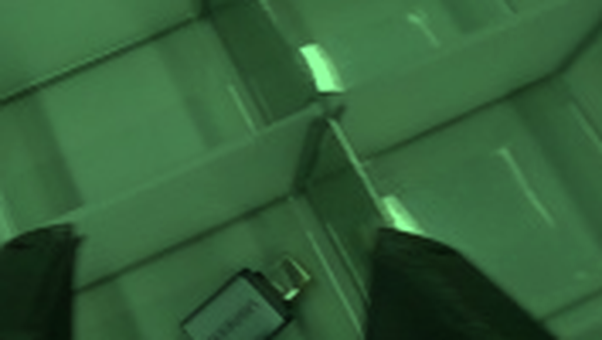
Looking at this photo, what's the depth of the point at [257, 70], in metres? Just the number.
0.158
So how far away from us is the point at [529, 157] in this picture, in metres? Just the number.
0.173
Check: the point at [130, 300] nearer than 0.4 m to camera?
yes
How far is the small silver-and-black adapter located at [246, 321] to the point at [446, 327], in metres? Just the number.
0.073
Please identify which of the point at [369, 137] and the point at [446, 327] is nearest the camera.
point at [446, 327]
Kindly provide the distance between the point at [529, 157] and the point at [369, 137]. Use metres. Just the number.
0.040
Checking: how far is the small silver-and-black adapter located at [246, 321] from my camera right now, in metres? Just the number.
0.146
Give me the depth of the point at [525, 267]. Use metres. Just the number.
0.165
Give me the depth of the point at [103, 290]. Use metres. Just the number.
0.152
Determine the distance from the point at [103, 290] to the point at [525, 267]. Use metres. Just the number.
0.088
